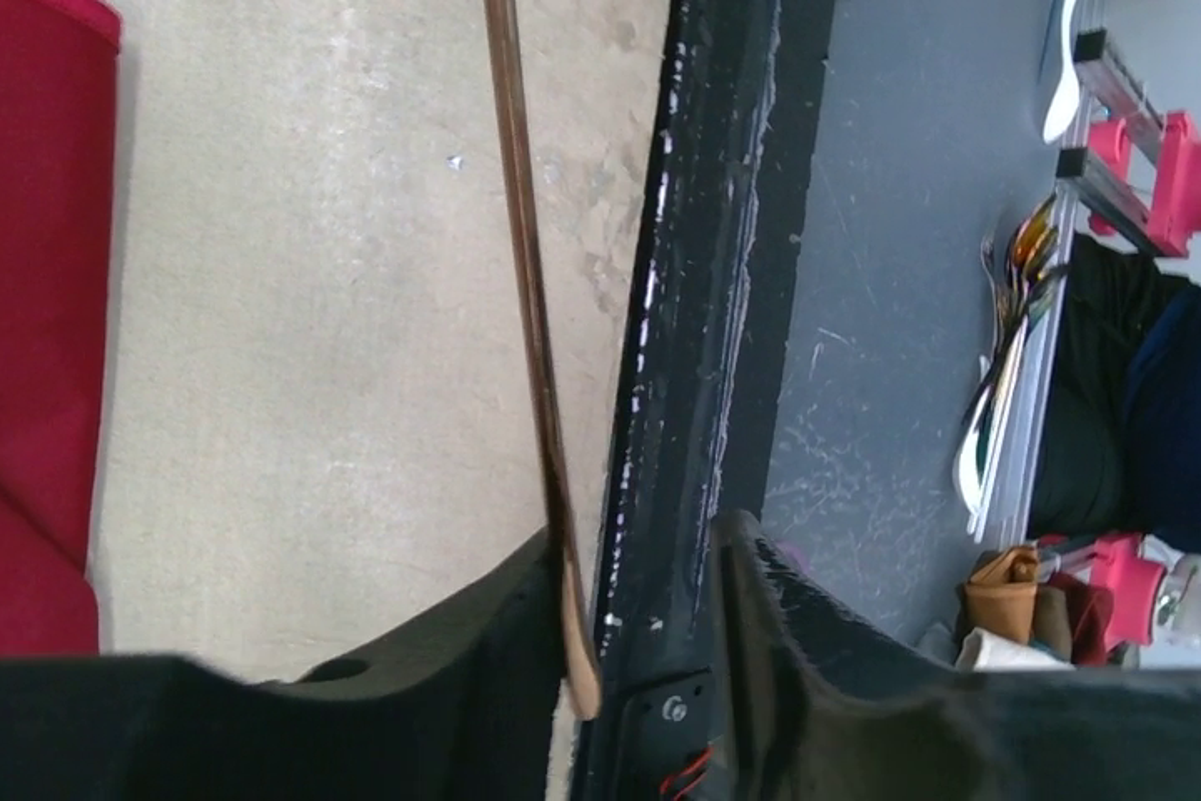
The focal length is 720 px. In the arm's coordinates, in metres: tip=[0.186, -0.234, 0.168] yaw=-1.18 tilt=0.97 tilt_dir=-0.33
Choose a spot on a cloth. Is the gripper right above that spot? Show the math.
Cloth: at (44, 40)
Spot straight below the gripper: (363, 422)
Gap right in the image ~ -0.079 m
Gap up in the image ~ 0.106 m
Image right, in the arm's axes = (cos(yaw), sin(yaw)) = (cos(-1.18), sin(-1.18)) = (0.381, -0.925)
Image up, in the arm's axes = (-sin(yaw), cos(yaw)) = (0.925, 0.381)
Move = gap right * image right + gap up * image up = -0.079 * (0.381, -0.925) + 0.106 * (0.925, 0.381) = (0.068, 0.113) m
New position = tip + move = (0.186, -0.234) + (0.068, 0.113) = (0.254, -0.121) m
Distance to move = sqrt(0.068**2 + 0.113**2) = 0.132 m
Lined up (within 0.02 m)? 0.132 >= 0.02, so no
